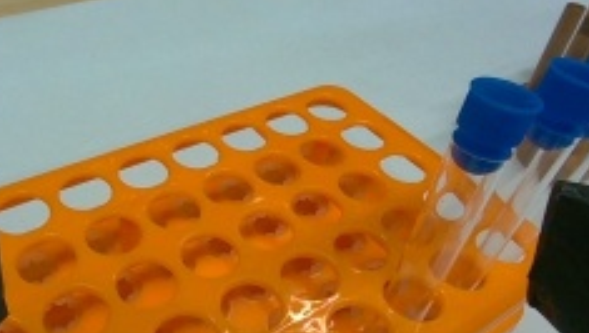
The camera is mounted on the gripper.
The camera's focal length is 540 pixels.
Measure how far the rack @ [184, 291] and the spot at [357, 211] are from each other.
Around 7.1 centimeters, point to point.
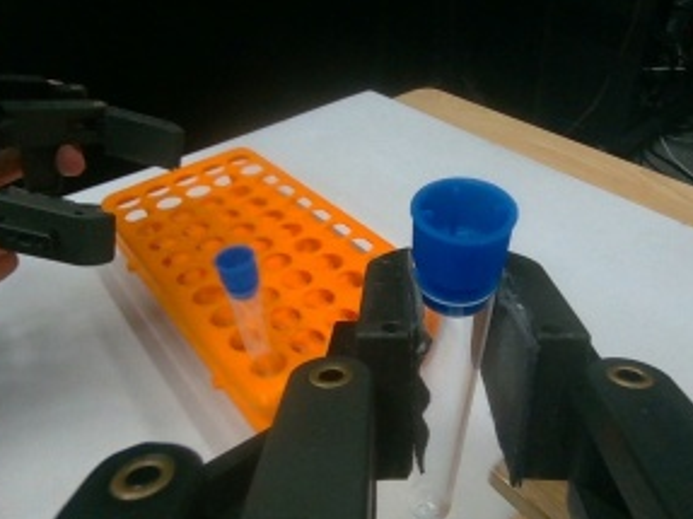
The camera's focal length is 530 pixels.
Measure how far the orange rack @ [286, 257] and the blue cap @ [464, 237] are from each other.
Around 26.2 centimeters, point to point.
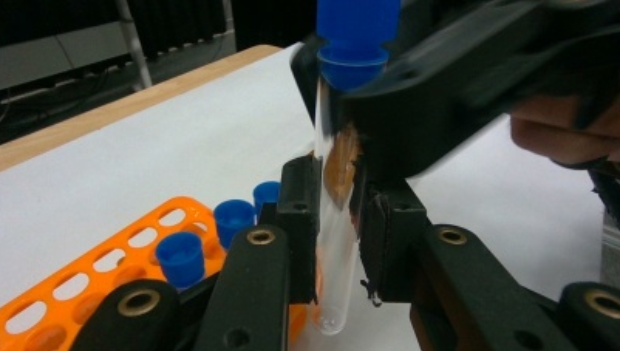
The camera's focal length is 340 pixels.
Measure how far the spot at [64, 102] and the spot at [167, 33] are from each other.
Around 80.7 centimeters, point to point.
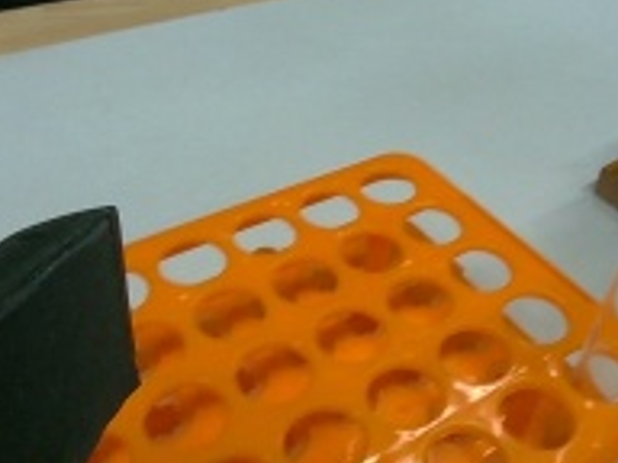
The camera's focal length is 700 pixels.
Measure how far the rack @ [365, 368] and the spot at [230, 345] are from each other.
Around 3.4 centimeters, point to point.
